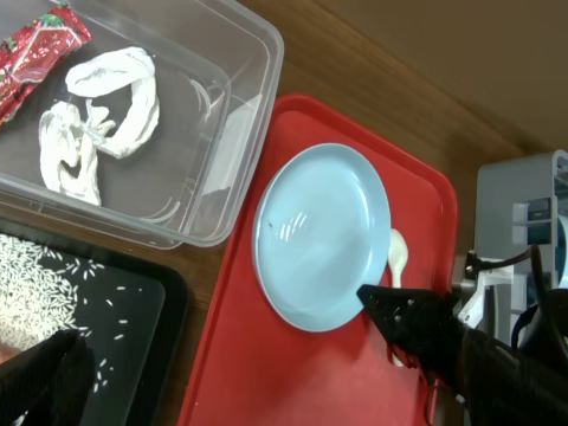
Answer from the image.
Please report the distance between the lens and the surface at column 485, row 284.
35.8 cm.
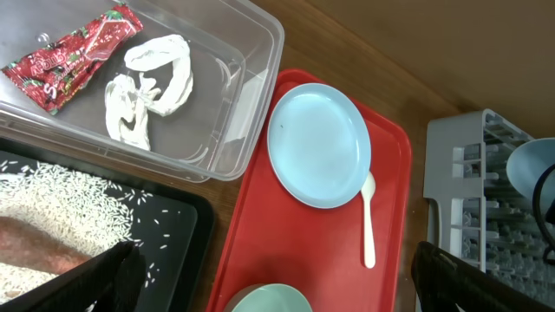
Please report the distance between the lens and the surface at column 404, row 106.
54.0 cm.
